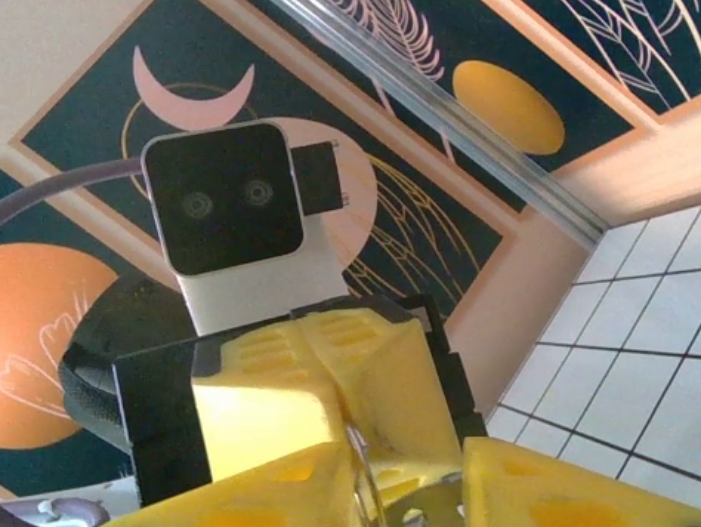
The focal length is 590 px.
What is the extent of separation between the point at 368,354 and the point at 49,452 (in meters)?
0.789

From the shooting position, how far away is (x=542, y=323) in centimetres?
86.6

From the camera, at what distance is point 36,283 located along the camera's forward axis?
2.564ft

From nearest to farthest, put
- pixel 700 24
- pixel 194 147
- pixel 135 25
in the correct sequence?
pixel 194 147, pixel 700 24, pixel 135 25

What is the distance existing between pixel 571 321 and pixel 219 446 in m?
0.704

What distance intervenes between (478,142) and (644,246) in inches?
11.15

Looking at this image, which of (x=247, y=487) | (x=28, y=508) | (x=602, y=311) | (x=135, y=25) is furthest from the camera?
(x=135, y=25)

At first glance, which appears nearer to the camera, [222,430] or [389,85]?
[222,430]

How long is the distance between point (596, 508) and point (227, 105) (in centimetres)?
83.3

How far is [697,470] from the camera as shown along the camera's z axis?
412mm

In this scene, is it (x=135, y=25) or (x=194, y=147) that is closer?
(x=194, y=147)

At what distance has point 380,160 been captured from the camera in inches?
33.84

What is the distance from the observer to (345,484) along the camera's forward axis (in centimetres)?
8.2

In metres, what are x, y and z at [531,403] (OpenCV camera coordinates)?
(0.222, 0.171, 0.703)

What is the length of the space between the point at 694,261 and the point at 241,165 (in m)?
0.561

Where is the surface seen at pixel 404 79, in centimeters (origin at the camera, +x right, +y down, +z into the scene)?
(8.0, -27.1, 85.2)

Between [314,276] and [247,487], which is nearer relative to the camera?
[247,487]

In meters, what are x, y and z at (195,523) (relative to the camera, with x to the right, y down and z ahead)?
(-0.018, 0.030, 0.069)

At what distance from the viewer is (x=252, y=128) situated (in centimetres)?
17.8

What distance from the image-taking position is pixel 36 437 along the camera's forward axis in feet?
2.516

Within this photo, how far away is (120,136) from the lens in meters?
0.812

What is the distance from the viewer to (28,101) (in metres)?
0.798

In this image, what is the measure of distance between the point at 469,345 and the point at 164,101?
1.812 feet
